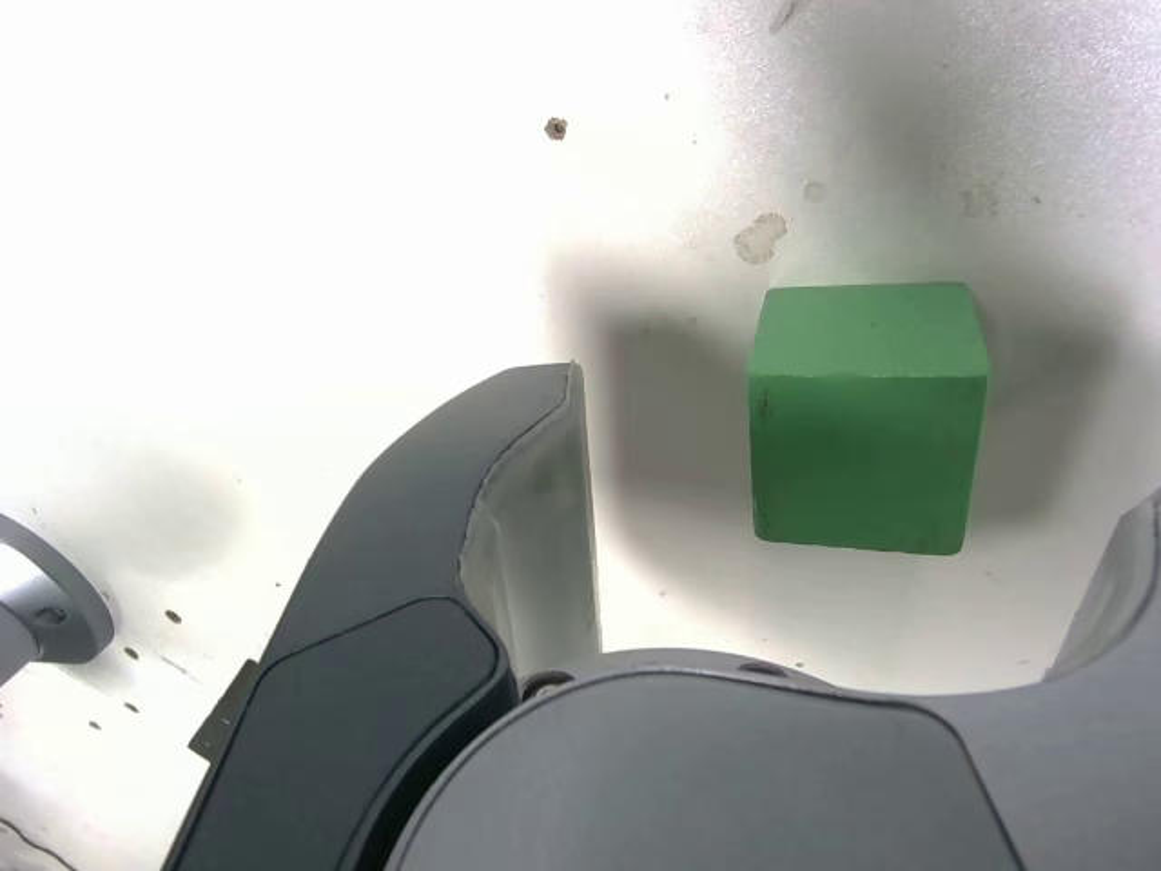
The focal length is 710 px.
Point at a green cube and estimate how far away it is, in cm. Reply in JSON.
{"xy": [869, 414], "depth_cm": 12.5}
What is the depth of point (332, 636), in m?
0.073
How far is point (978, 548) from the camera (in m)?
0.179
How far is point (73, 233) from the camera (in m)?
0.216
